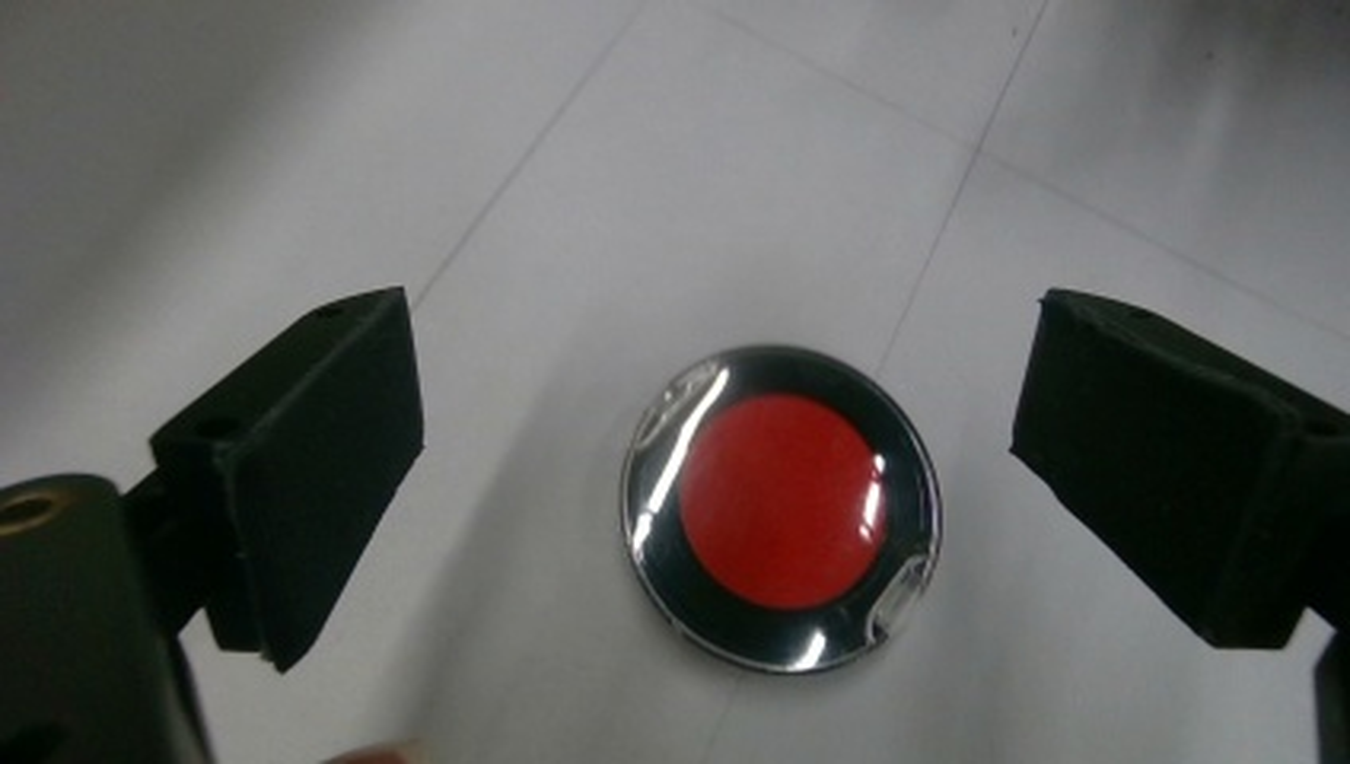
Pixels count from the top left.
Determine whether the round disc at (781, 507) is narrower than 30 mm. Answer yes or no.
No.
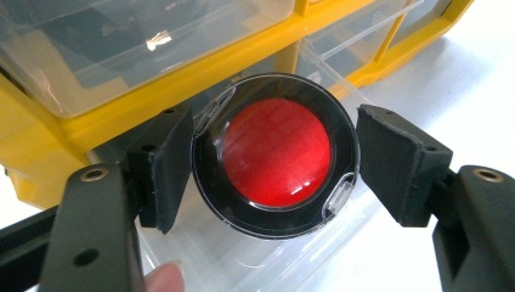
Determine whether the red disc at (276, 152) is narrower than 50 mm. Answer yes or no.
Yes.
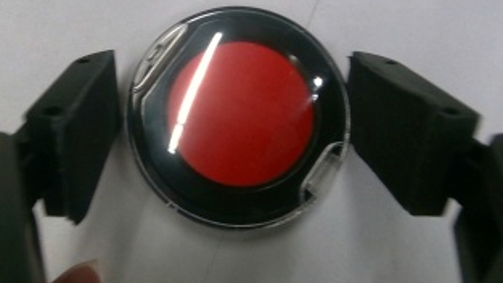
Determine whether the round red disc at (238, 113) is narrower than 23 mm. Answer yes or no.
No.
